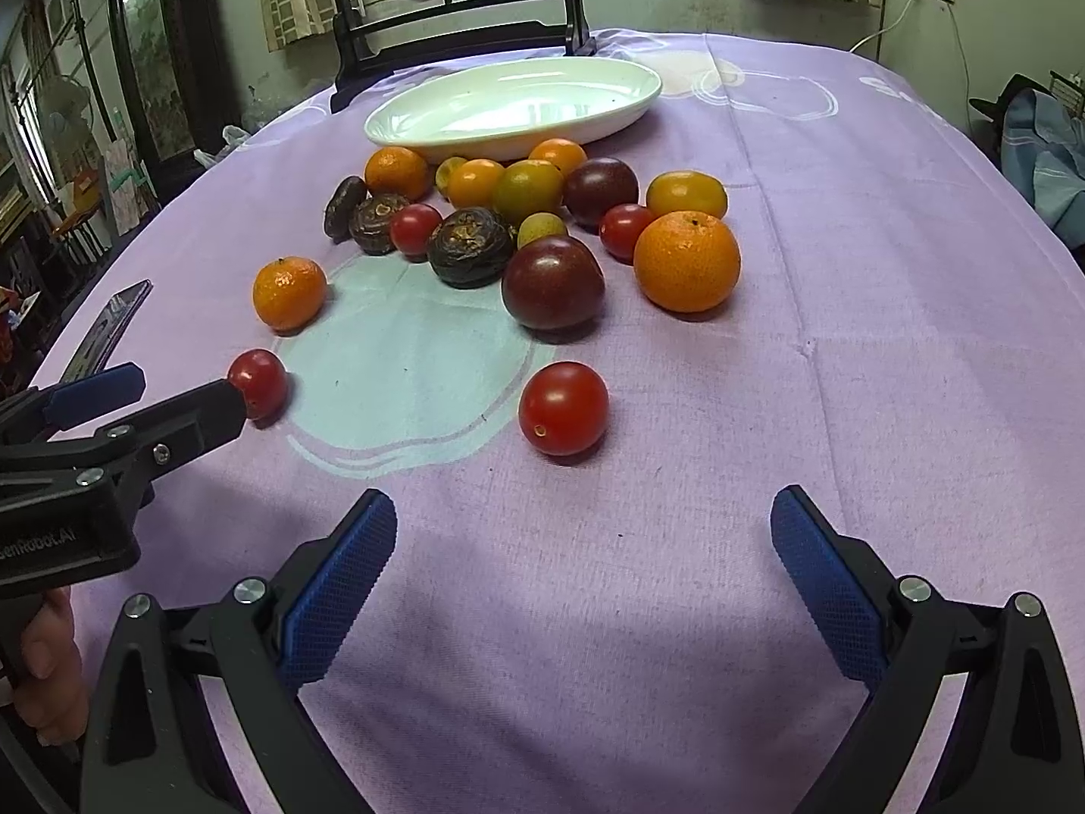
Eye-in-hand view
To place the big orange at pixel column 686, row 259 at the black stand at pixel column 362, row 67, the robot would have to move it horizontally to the left in the image.
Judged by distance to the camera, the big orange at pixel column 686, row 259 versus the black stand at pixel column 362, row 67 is closer.
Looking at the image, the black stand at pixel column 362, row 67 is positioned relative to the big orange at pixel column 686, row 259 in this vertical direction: up.
